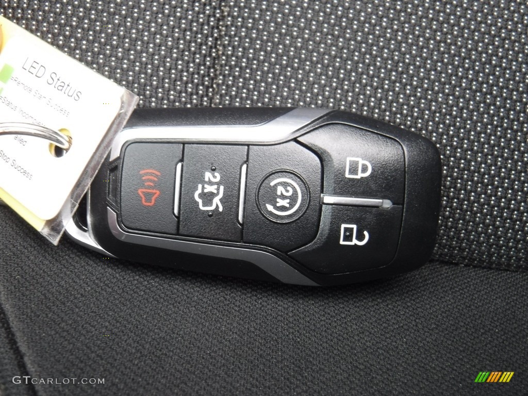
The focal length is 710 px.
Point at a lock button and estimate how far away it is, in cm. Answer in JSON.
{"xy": [359, 162], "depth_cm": 15.8}
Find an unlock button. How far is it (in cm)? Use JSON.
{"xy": [352, 240], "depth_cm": 15.8}
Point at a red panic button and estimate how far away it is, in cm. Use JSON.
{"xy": [150, 186], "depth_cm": 15.9}
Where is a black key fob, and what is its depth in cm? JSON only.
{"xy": [265, 195], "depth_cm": 15.8}
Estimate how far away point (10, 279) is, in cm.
15.8
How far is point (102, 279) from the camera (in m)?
0.16
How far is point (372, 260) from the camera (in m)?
0.16
